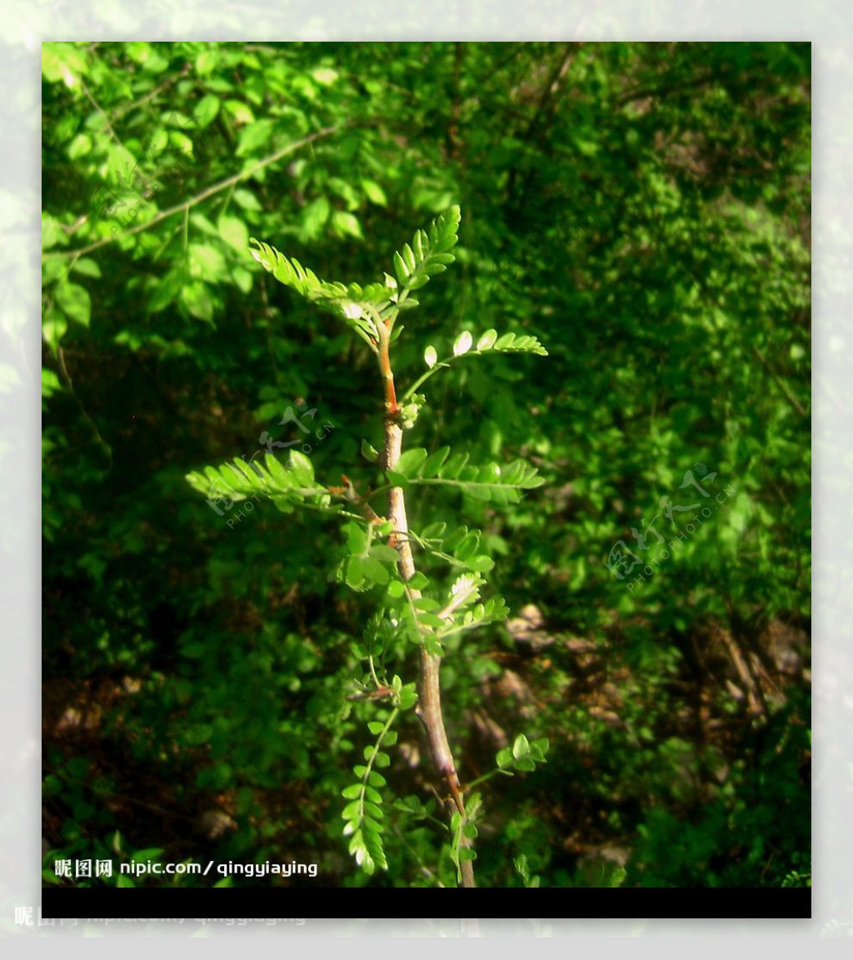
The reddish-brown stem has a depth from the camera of 689 millimeters.
